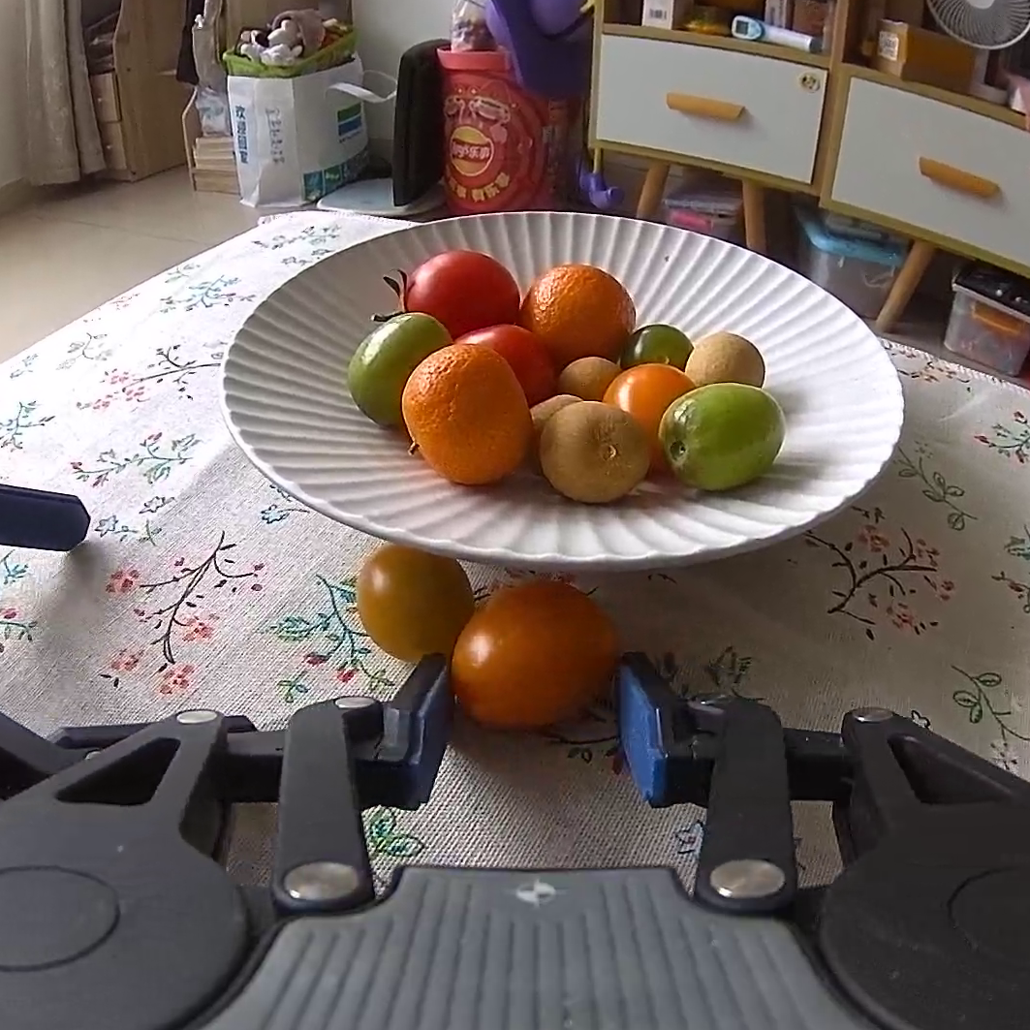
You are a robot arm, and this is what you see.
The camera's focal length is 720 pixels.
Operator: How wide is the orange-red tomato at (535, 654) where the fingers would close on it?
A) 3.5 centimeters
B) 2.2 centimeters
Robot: A) 3.5 centimeters
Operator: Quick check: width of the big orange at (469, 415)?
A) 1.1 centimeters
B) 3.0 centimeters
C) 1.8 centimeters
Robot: B) 3.0 centimeters
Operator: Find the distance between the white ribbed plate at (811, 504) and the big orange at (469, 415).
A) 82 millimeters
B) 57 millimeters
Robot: A) 82 millimeters
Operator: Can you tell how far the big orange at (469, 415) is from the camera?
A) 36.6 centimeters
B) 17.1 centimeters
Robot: B) 17.1 centimeters
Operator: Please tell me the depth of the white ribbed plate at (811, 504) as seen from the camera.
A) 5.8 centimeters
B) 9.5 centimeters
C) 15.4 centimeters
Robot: C) 15.4 centimeters
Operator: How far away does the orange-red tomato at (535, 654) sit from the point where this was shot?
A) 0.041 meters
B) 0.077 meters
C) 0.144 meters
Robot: C) 0.144 meters
